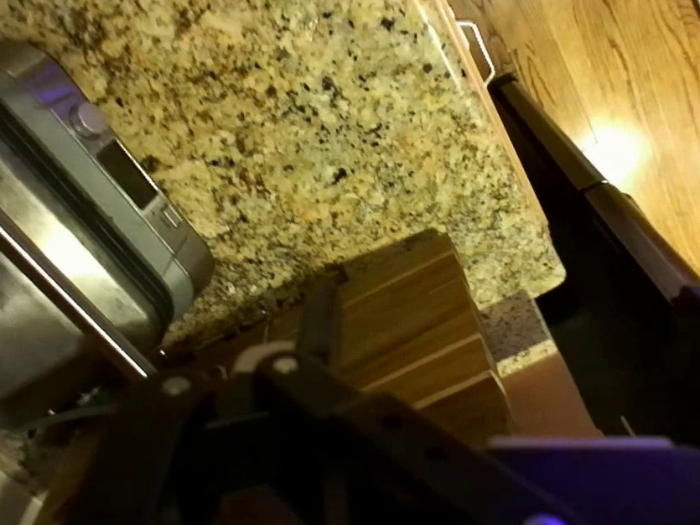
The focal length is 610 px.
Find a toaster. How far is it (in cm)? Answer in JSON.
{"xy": [35, 259], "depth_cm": 46.1}
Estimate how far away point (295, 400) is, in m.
0.105
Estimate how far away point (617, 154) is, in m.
1.720
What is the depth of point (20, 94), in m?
0.525
